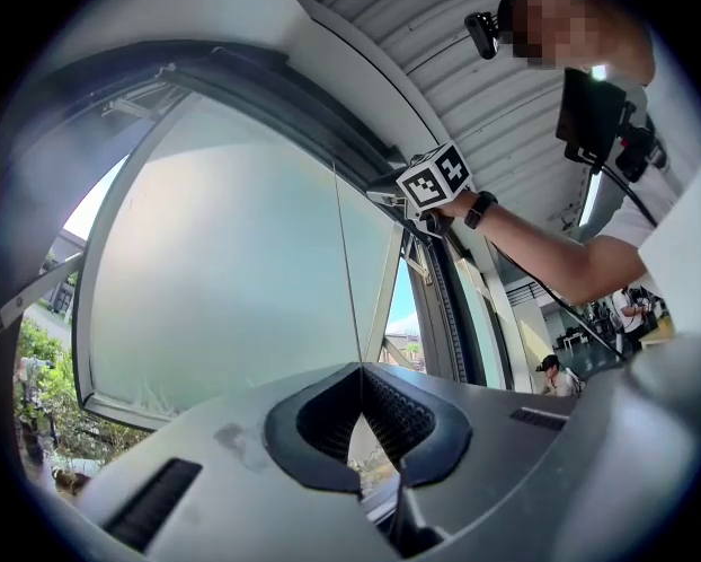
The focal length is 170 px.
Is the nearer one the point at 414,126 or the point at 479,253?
the point at 414,126

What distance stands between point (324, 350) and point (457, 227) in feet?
6.131

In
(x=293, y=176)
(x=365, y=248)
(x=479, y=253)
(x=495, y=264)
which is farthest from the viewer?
(x=495, y=264)

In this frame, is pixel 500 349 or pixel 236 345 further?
pixel 500 349

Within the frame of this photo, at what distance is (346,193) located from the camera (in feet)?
1.697

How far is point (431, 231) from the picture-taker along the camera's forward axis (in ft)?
1.030

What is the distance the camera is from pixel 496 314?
7.037 feet

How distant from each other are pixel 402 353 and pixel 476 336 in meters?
0.226

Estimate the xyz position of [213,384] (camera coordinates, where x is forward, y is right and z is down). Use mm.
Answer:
(290, -308, 231)

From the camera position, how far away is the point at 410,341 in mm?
511

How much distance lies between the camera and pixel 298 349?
0.418 meters

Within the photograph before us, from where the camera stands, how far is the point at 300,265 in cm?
42.8

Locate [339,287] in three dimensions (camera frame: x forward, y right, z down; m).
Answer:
(0.500, -0.032, 0.018)

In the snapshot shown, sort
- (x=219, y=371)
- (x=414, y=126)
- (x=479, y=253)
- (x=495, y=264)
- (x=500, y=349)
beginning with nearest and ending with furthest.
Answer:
(x=219, y=371), (x=414, y=126), (x=500, y=349), (x=479, y=253), (x=495, y=264)

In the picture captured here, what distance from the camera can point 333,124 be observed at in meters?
0.357

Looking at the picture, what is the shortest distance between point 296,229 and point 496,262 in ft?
10.729

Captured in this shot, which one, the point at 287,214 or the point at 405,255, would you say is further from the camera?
the point at 405,255

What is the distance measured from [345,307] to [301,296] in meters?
0.143

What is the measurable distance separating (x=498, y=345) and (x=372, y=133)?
2284 mm

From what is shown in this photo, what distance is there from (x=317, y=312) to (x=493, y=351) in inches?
75.11

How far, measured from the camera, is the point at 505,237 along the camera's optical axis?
0.225 m

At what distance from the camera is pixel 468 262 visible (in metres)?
1.910

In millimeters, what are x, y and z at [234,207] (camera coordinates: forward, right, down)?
(326, -260, -165)
